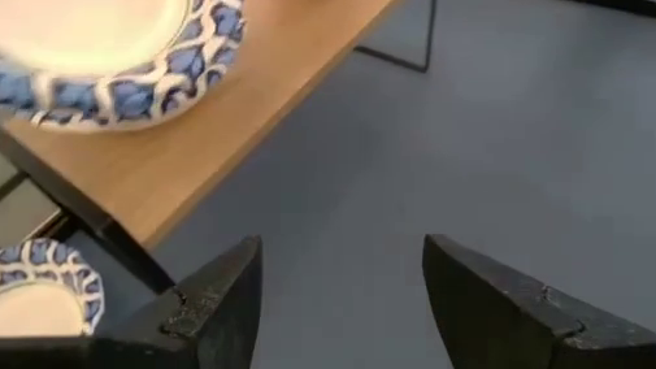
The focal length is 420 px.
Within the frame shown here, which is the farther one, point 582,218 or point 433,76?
point 433,76

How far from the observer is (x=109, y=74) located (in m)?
0.251

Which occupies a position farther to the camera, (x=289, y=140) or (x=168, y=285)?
(x=289, y=140)

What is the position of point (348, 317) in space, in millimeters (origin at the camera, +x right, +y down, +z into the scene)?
(18, 118, 376)

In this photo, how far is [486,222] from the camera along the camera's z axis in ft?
1.375

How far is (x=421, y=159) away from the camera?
0.469 m

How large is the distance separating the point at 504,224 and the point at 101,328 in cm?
39.5

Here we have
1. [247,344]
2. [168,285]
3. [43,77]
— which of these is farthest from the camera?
[168,285]

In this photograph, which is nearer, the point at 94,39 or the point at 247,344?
the point at 247,344

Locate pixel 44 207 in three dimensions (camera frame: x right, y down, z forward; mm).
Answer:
(-323, 26, 460)

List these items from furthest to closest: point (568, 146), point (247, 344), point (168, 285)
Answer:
point (568, 146), point (168, 285), point (247, 344)

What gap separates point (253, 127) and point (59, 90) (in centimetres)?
12.7

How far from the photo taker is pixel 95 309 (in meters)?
0.345

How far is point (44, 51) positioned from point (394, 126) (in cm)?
35.6

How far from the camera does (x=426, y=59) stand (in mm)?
560

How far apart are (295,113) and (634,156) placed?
1.221 feet

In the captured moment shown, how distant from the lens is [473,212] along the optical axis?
42.6 cm

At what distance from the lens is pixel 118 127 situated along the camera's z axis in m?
0.256

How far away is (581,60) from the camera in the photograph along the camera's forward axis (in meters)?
0.540

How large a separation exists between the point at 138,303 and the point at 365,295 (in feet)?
0.710

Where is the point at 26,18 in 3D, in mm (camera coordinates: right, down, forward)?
(-183, -101, 243)

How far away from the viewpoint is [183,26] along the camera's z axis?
10.81 inches

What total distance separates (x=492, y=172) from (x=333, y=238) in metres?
0.183
